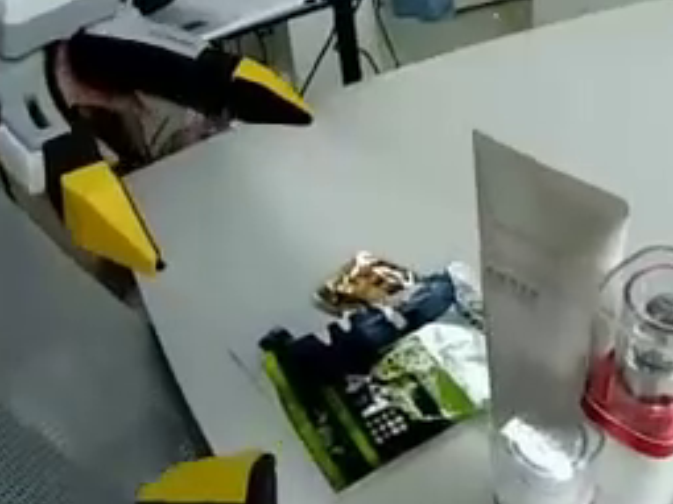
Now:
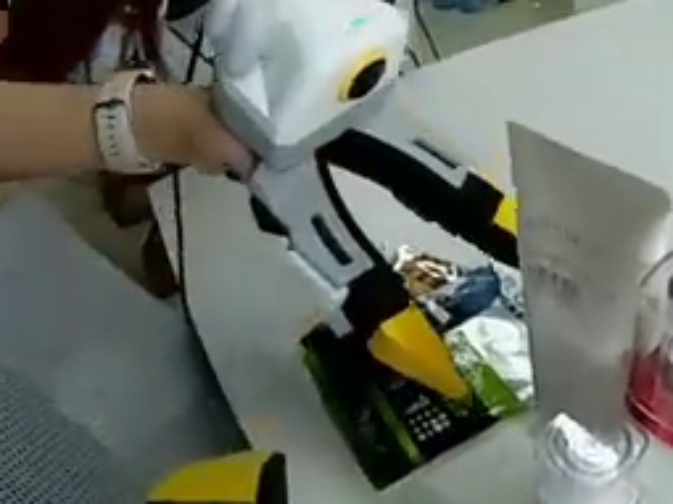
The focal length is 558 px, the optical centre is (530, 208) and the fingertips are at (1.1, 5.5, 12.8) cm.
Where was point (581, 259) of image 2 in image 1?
[540, 266]
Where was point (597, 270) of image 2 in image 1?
[555, 276]
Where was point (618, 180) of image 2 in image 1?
[577, 189]
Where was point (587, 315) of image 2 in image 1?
[544, 319]
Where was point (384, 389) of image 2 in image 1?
[340, 391]
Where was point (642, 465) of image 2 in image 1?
[598, 464]
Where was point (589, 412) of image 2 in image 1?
[546, 414]
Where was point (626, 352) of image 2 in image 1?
[583, 355]
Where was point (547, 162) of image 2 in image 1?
[508, 170]
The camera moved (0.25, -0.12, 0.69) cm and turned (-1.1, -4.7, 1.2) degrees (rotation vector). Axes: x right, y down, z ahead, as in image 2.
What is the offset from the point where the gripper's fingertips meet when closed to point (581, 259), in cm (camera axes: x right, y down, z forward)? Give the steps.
In image 1: (540, 266)
Lens distortion: small
With the camera's turn undone = (540, 266) rotated by (1.1, 4.7, -1.2) degrees = (587, 255)
Shift in x = 587 - 581 = 6 px, too small to triangulate
Depth by eye ≈ 16.1 cm
Right of the camera = (x - centre x) * depth / focal length = (581 - 530) * 16.1 / 558 = 1.5 cm
Down from the camera = (y - centre y) * depth / focal length = (259 - 208) * 16.1 / 558 = 1.5 cm
From the fingertips = (right, down, depth) - fingertips = (1.5, 1.5, 16.1) - (1.1, 5.5, 12.8) = (0.4, -4.0, 3.3) cm
If I closed now, would that point be between the fingertips? no
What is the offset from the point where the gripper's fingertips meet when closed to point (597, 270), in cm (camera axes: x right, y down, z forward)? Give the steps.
In image 1: (555, 276)
Lens distortion: small
With the camera's turn undone = (555, 276) rotated by (1.1, 4.7, -1.2) degrees = (602, 265)
Shift in x = 602 - 597 = 5 px, too small to triangulate
Depth by eye ≈ 15.7 cm
Right of the camera = (x - centre x) * depth / focal length = (597 - 530) * 15.7 / 558 = 1.9 cm
Down from the camera = (y - centre y) * depth / focal length = (270 - 208) * 15.7 / 558 = 1.7 cm
From the fingertips = (right, down, depth) - fingertips = (1.9, 1.7, 15.7) - (1.1, 5.5, 12.8) = (0.8, -3.8, 2.9) cm
If I closed now, would that point be between the fingertips? no
